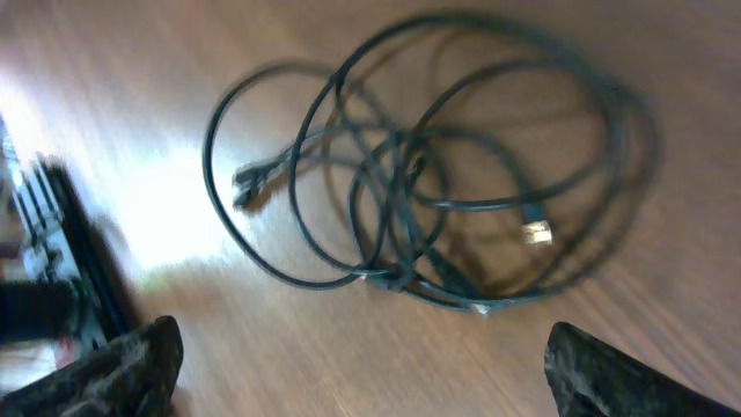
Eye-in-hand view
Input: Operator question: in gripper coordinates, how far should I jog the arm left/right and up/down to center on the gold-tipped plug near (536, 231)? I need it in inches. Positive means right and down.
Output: (4.3, 1.8)
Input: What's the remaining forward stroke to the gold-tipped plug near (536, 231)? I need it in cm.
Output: 14.7
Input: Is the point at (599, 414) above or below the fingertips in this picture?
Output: below
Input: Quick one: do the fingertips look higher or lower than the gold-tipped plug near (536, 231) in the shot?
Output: lower
